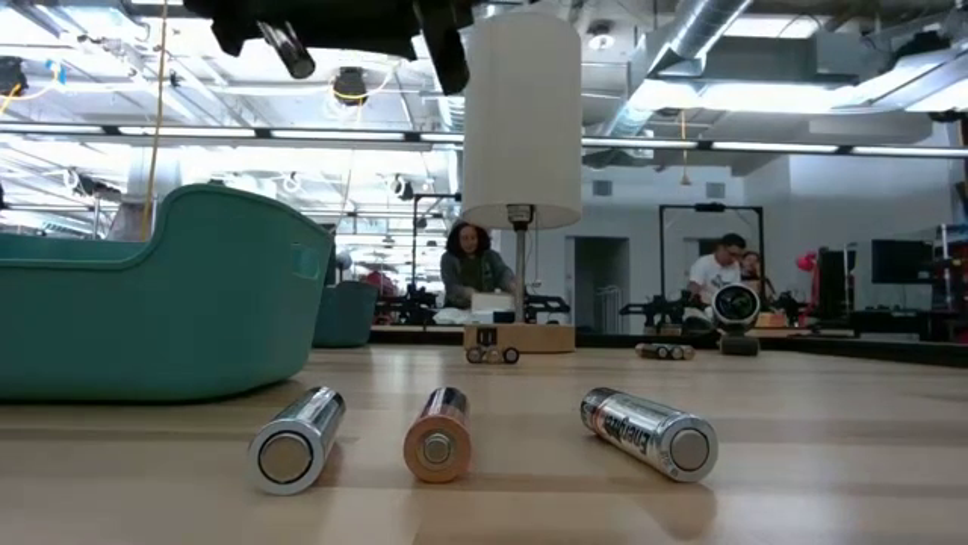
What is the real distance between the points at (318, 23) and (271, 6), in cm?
2.5
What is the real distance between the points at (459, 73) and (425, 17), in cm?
3.8
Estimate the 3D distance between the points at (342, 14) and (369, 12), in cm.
1.4
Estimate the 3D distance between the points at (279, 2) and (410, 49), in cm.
6.8
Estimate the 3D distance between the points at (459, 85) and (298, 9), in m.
0.109
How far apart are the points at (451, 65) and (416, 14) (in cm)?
3.5
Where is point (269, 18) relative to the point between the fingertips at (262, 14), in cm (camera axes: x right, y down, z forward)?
0.1, -0.1, 0.6
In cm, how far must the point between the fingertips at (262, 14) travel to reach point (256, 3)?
1.0
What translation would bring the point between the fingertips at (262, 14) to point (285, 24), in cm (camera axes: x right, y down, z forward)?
1.0, 0.3, 0.4
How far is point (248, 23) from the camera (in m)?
0.427
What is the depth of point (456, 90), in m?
0.327
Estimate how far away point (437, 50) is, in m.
0.325
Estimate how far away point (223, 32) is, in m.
0.452
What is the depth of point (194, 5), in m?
0.408
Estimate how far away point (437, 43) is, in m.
0.317
